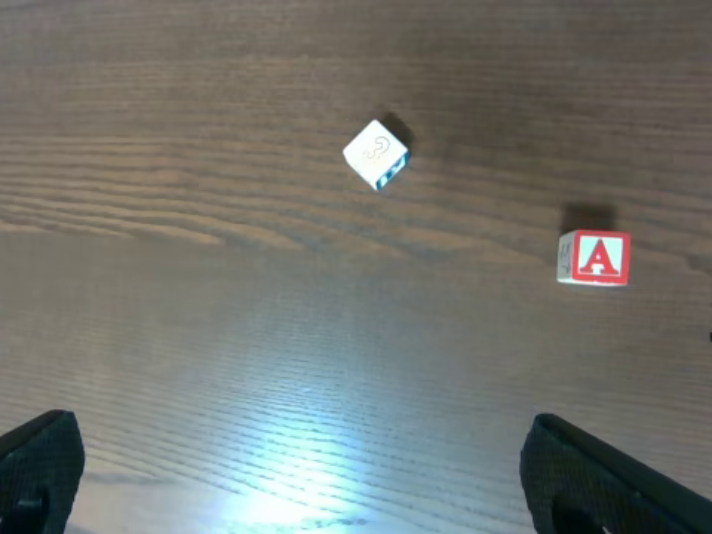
**Question:** Sorting by position in the frame with the lowest in the image listed first, which of the block at (x=592, y=251) or the cube at (x=374, y=153) comes first?
**Answer:** the block

**Question:** From the viewpoint of someone facing the lens, which side is the block at (x=592, y=251) on when compared to the cube at (x=374, y=153), left or right?
**Answer:** left

**Question:** Is the list [the cube at (x=374, y=153), the block at (x=592, y=251)] already sorted by image x from smallest to largest, with x growing rightward?
**Answer:** yes

